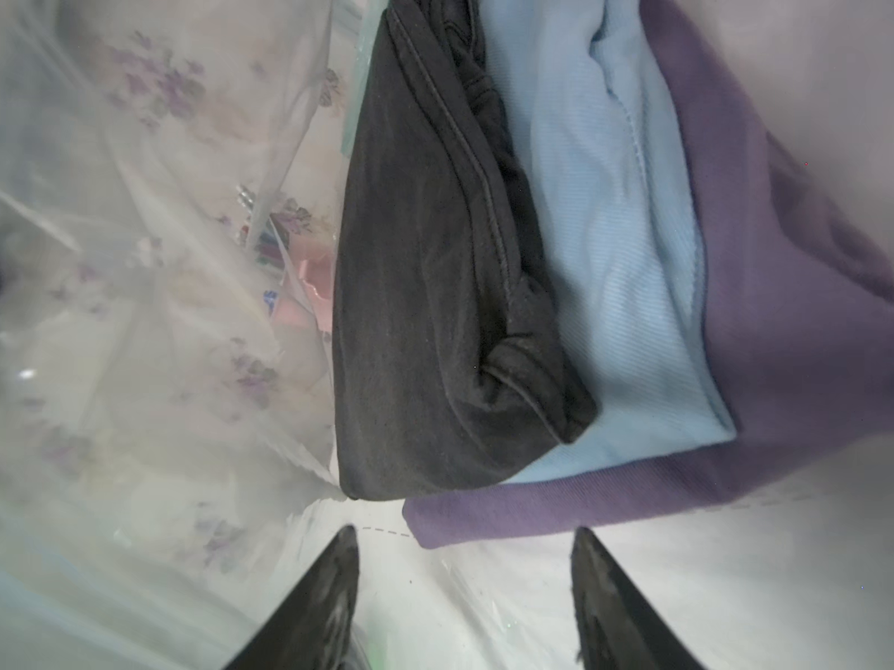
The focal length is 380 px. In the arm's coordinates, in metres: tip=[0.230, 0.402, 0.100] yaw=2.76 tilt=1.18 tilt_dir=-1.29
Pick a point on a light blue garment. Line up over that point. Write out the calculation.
Light blue garment: at (570, 59)
Spot straight below the gripper: (661, 527)
Error right in the image ≈ 0.028 m (measured parallel to the ground, though from here the point appears left of the landing spot)
Error up in the image ≈ 0.153 m
Image right, in the arm's axes = (cos(yaw), sin(yaw)) = (cos(2.76), sin(2.76)) = (-0.928, 0.372)
Image up, in the arm's axes = (-sin(yaw), cos(yaw)) = (-0.372, -0.928)
Move = error right × image right + error up × image up = 0.028 × (-0.928, 0.372) + 0.153 × (-0.372, -0.928) = (-0.083, -0.132) m
New position = tip + move = (0.230, 0.402) + (-0.083, -0.132) = (0.147, 0.270) m
Distance to move = √((-0.083)² + (-0.132)²) = 0.156 m
Lined up already (within 0.02 m)? 0.156 ≥ 0.02, so no
